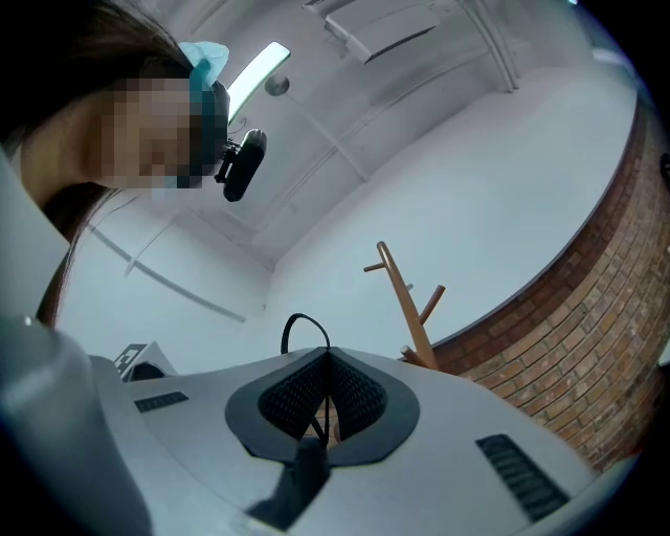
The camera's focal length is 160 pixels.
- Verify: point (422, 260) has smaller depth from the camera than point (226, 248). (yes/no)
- Yes.
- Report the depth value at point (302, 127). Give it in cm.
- About 127.2 cm.
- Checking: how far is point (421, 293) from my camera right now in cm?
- About 67.9 cm.
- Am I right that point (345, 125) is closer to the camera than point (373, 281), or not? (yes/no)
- No.
